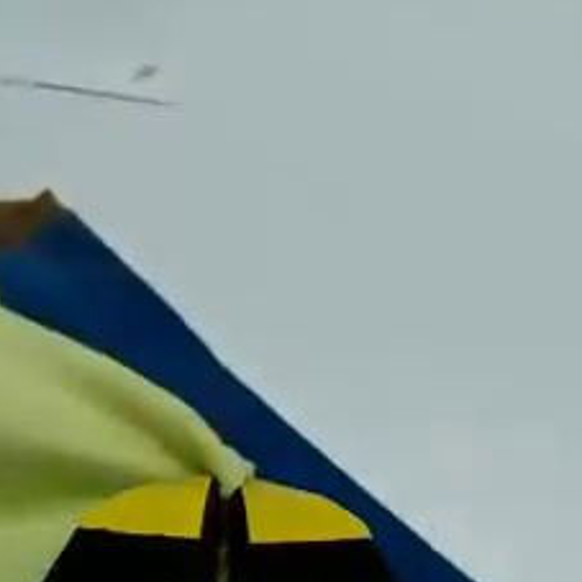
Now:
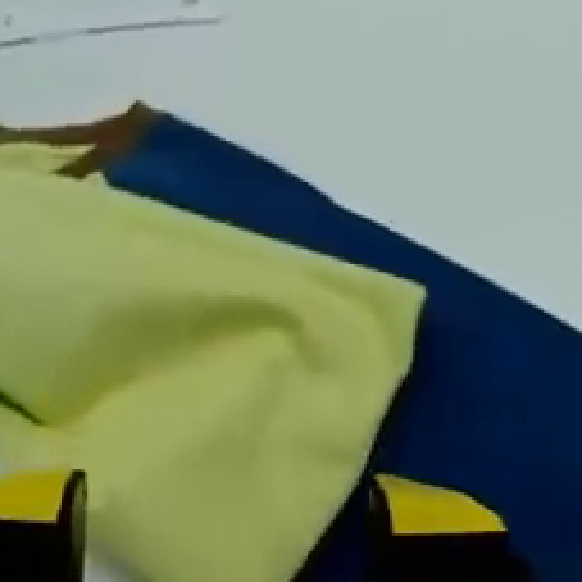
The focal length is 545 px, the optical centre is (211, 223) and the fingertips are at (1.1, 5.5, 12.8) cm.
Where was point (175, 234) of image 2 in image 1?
[30, 362]
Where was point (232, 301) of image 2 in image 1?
[63, 455]
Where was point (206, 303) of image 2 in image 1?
[39, 452]
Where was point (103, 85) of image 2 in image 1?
[28, 153]
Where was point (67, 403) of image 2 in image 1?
out of view
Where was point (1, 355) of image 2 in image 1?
out of view
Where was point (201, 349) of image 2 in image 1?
[21, 502]
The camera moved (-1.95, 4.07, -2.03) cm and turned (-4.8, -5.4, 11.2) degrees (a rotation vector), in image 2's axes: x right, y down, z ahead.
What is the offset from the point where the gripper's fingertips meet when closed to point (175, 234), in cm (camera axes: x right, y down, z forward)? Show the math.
Match in image 1: (30, 362)
Lens distortion: too large to triangulate
Estimated depth ≈ 19.2 cm
Right of the camera = (x - centre x) × depth / focal length = (175 - 211) × 19.2 / 545 = -1.3 cm
Down from the camera = (y - centre y) × depth / focal length = (234 - 223) × 19.2 / 545 = 0.4 cm
Offset = (right, down, depth) - fingertips = (-1.3, 0.4, 19.2) - (1.1, 5.5, 12.8) = (-2.4, -5.1, 6.4) cm
Between the fingers? no
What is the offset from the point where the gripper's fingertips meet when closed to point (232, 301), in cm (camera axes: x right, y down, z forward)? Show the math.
Match in image 1: (63, 455)
Lens distortion: too large to triangulate
Estimated depth ≈ 16.7 cm
Right of the camera = (x - centre x) × depth / focal length = (232 - 211) × 16.7 / 545 = 0.6 cm
Down from the camera = (y - centre y) × depth / focal length = (301 - 223) × 16.7 / 545 = 2.4 cm
Offset = (right, down, depth) - fingertips = (0.6, 2.4, 16.7) - (1.1, 5.5, 12.8) = (-0.5, -3.1, 3.9) cm
Between the fingers? no
